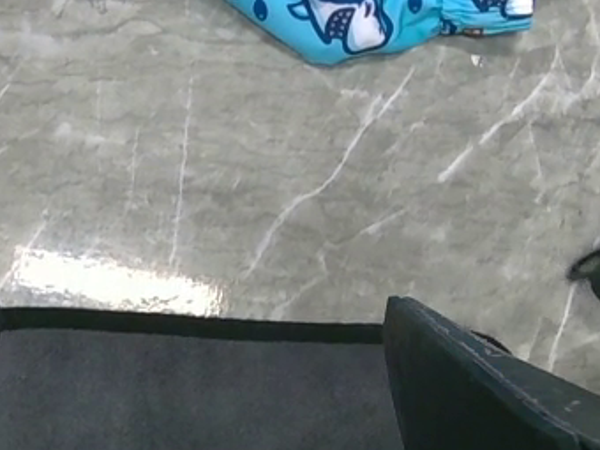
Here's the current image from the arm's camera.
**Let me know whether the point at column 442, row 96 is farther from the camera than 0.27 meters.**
Yep.

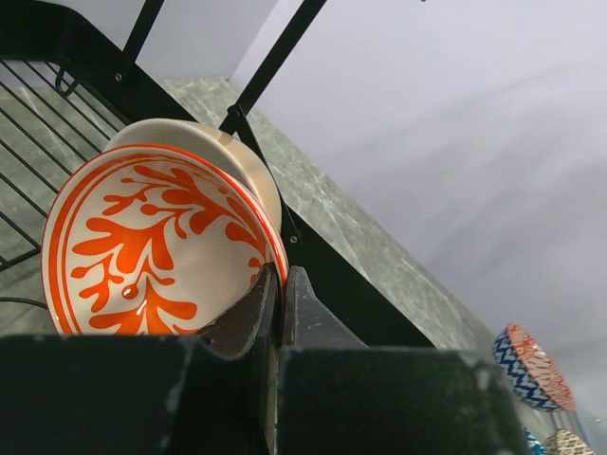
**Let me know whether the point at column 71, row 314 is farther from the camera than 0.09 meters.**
Yep.

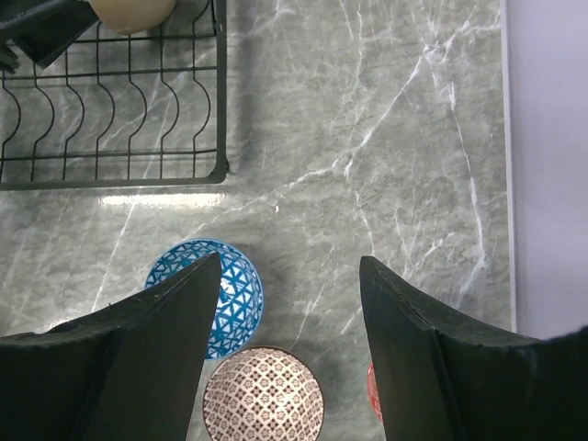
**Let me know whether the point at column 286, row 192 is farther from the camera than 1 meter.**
Nope.

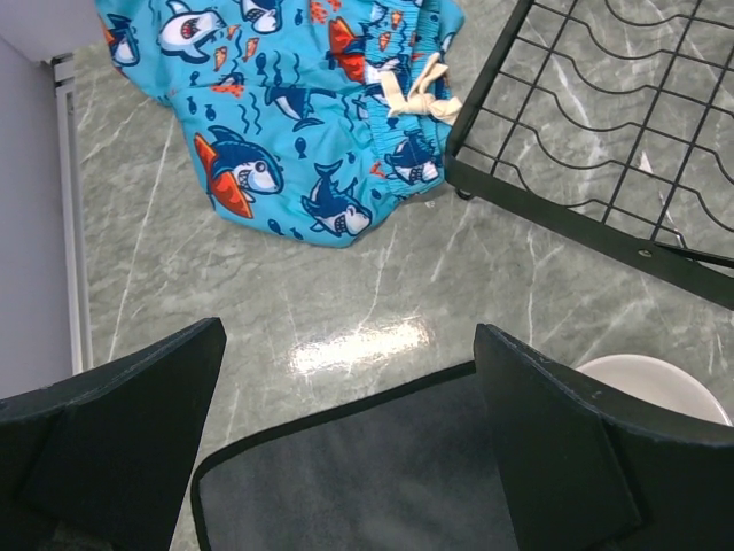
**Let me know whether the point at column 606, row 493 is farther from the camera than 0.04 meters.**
Yep.

